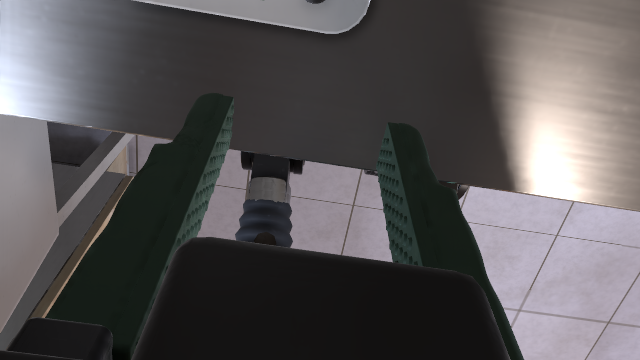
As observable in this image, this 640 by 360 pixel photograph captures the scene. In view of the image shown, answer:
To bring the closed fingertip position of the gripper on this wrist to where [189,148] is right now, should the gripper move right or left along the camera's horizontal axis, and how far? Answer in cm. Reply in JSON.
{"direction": "left", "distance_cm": 2.8}

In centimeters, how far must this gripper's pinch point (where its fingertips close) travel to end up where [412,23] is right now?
15.6

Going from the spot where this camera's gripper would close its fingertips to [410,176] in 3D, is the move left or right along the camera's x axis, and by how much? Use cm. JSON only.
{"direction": "right", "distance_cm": 2.8}

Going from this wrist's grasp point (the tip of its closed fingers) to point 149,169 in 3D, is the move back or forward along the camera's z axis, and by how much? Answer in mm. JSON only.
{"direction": "back", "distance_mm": 51}

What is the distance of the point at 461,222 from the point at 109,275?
7.6 cm

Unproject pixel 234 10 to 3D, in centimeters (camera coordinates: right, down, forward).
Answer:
(-4.5, -9.0, 27.4)

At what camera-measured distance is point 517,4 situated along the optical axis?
0.943 feet

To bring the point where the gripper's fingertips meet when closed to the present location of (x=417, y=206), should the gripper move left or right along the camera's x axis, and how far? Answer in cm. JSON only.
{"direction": "right", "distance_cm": 2.7}

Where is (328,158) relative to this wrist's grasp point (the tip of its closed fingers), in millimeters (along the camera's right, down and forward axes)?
(10, 1, 171)

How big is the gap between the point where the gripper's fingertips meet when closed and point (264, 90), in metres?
0.155

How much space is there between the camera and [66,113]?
32.5 cm

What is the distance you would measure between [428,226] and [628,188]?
0.295 m

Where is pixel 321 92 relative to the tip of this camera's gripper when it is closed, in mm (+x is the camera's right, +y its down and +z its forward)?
(5, -38, 148)

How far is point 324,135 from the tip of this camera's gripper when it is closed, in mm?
163

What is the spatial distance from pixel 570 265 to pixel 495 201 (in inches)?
13.65

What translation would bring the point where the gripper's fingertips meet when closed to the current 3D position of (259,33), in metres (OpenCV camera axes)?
(-0.031, -0.069, 0.130)

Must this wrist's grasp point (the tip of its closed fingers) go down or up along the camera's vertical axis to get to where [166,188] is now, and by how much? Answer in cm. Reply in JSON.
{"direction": "down", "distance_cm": 1.7}

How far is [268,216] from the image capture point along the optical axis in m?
0.773

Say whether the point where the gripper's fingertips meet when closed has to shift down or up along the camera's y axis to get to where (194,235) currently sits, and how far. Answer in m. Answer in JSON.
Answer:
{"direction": "down", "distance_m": 0.029}

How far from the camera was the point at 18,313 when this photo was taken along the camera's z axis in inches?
32.72
